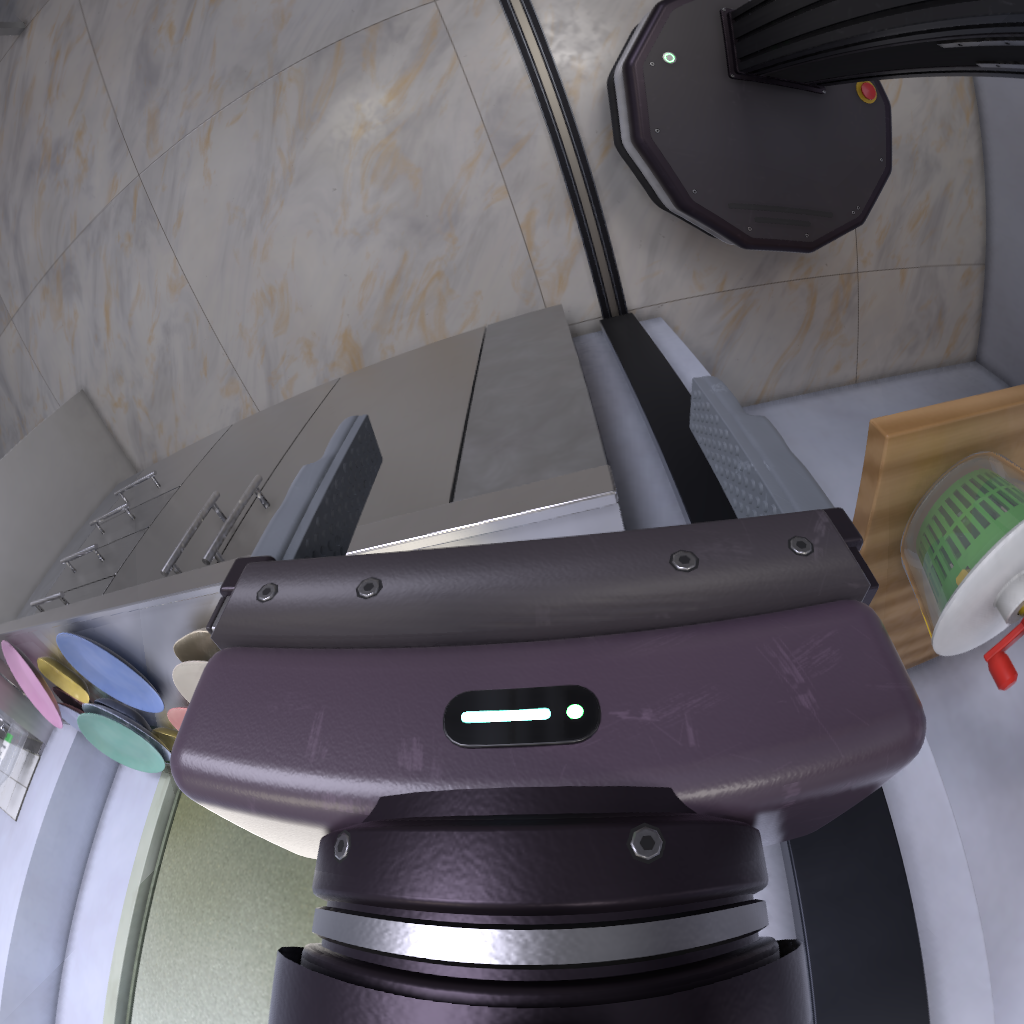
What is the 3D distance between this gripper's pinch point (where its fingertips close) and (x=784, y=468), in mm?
85

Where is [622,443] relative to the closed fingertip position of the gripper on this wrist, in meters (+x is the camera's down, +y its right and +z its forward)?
(-0.065, 0.150, 0.503)

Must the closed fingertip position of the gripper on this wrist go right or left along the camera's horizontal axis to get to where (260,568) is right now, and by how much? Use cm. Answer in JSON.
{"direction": "left", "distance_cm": 5.5}

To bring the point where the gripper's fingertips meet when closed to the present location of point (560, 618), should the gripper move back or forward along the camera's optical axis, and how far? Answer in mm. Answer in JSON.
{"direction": "back", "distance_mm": 95}

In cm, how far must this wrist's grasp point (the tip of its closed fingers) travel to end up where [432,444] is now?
44.4

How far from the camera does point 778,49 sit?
0.337 metres

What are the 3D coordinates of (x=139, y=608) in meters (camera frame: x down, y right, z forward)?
(0.112, -0.433, 0.433)

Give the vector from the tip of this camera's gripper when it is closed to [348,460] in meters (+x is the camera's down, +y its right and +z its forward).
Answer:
(0.016, -0.057, -0.019)

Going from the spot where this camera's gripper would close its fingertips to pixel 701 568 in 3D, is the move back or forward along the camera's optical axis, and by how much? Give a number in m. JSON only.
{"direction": "back", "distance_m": 0.092}

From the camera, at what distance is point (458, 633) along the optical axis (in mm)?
66

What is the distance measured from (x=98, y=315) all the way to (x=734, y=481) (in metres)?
1.587

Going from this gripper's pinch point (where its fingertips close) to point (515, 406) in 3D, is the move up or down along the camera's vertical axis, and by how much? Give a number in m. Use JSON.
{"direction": "up", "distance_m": 0.101}

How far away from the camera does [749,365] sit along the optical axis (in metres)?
1.059

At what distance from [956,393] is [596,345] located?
1.046m

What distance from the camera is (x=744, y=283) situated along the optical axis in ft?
3.046

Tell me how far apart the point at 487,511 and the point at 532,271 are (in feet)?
2.603

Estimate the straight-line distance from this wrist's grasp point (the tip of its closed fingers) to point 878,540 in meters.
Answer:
0.384

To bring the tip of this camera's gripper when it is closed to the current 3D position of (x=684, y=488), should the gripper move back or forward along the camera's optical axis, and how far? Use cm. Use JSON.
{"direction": "forward", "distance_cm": 35.3}

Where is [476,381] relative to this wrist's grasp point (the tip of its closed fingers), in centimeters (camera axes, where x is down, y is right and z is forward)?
(-16.4, -6.0, 54.3)

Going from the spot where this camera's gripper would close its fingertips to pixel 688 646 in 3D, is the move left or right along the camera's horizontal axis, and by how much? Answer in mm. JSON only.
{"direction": "right", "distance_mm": 17}
